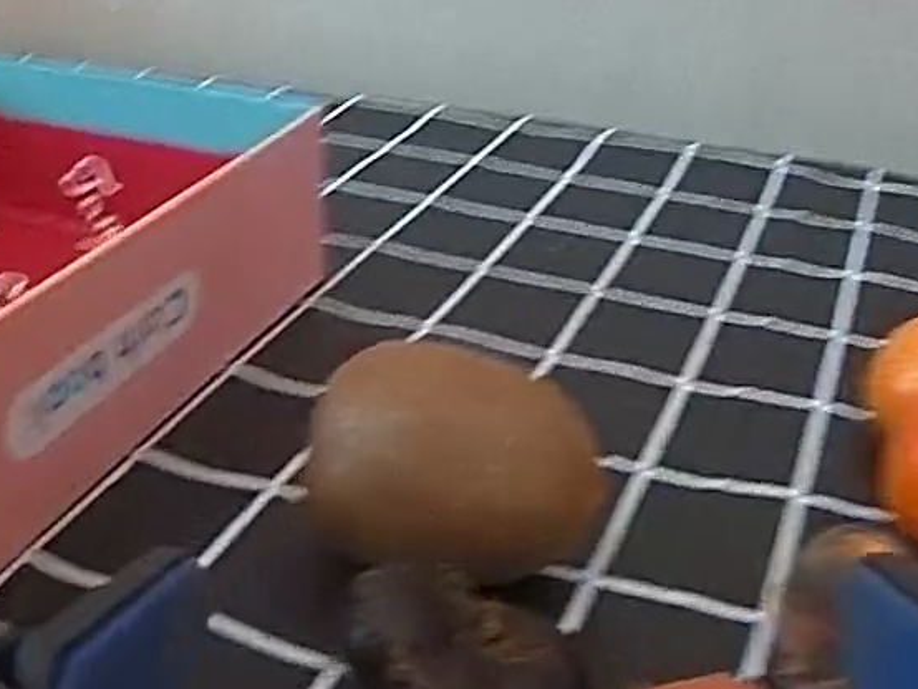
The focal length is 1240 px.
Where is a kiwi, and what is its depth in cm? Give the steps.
Pixel: (446, 456)
Edge pixels: (309, 439), (605, 485)
Size in pixels = √((605 - 309)² + (485 - 439)²) = 300 px
Real size ≈ 6.0 cm
Depth = focal length × real size / size in pixels = 1240 × 6.0 / 300 = 24.8 cm
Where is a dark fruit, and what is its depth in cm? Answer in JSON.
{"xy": [474, 688], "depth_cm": 19.0}
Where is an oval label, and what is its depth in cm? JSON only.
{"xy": [151, 328], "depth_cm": 28.3}
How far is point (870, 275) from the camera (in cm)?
40.7
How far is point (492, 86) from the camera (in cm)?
57.9
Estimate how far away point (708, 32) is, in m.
0.538
